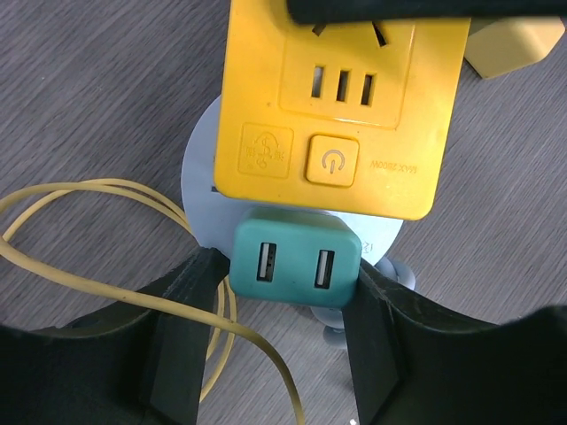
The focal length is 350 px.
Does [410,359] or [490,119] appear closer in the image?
[410,359]

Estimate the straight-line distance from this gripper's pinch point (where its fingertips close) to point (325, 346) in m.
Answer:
0.080

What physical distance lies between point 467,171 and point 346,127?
162mm

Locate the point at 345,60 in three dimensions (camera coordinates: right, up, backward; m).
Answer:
(0.015, 0.038, -0.085)

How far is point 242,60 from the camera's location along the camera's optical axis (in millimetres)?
84

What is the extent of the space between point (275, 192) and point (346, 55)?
0.125 ft

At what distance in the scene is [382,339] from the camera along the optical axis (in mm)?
83

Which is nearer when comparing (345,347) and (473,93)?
(345,347)

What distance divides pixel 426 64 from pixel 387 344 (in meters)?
0.069

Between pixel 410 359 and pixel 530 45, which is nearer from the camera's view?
pixel 410 359

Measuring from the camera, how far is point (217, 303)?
0.591 ft

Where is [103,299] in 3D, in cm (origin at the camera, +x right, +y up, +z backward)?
(-8.7, -4.1, -16.6)

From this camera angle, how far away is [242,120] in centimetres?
8.7

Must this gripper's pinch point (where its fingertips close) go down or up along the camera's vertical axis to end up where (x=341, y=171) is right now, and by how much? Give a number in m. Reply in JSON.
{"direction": "up", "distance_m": 0.029}

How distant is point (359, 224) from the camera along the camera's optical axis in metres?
0.143

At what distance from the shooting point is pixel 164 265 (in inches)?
6.78

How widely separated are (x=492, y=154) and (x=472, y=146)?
0.053 feet

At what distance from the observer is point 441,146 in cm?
9.0

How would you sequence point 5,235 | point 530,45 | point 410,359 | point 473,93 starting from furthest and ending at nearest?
1. point 473,93
2. point 530,45
3. point 5,235
4. point 410,359

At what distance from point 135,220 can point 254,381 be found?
4.15 inches

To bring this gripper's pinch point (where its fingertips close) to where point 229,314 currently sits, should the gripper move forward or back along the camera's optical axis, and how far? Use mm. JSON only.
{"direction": "forward", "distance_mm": 33}

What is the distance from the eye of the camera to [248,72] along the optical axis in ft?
0.278

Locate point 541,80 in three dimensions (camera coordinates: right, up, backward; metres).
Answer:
(0.171, 0.089, -0.228)

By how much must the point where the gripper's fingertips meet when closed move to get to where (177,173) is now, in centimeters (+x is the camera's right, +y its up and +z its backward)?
(-4.9, 3.9, -2.2)

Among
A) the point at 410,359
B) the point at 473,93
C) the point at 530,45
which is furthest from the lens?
the point at 473,93

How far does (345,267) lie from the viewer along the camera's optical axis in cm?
10.9

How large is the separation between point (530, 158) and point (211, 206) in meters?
0.214
